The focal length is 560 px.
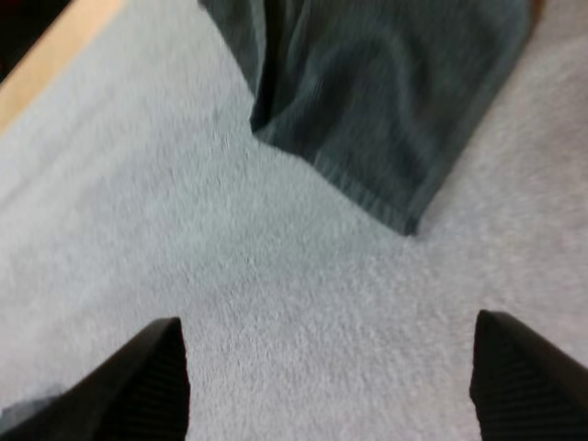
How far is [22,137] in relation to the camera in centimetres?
58.7

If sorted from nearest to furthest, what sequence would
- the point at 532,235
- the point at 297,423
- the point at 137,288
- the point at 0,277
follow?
the point at 532,235
the point at 297,423
the point at 137,288
the point at 0,277

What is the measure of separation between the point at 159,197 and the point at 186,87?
0.089 m

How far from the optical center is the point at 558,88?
0.267 m

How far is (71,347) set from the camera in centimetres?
52.6

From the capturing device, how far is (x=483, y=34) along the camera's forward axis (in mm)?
287

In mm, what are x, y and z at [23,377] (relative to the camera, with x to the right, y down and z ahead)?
(-287, 153, 584)

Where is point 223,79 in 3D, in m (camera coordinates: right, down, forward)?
(-0.055, -0.108, 0.405)

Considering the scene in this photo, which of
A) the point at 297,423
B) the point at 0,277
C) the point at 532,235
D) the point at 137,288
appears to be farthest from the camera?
the point at 0,277

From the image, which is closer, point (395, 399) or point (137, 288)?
point (395, 399)

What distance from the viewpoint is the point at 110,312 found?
1.597 ft

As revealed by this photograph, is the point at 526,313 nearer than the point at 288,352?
Yes

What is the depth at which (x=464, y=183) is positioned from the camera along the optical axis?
293mm

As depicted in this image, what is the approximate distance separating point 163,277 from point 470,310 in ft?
0.817

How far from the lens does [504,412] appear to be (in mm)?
101

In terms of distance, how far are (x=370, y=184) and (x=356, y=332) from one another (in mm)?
87

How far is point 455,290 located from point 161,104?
279 millimetres

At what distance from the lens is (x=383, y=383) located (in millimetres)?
318

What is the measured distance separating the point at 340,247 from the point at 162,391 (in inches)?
9.65

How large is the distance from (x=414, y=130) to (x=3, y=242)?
501 mm

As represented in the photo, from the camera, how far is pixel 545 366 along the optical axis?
8.8cm

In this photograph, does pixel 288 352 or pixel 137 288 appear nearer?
pixel 288 352

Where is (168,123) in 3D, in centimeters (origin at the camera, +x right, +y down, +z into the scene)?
(-10.4, -8.3, 44.2)
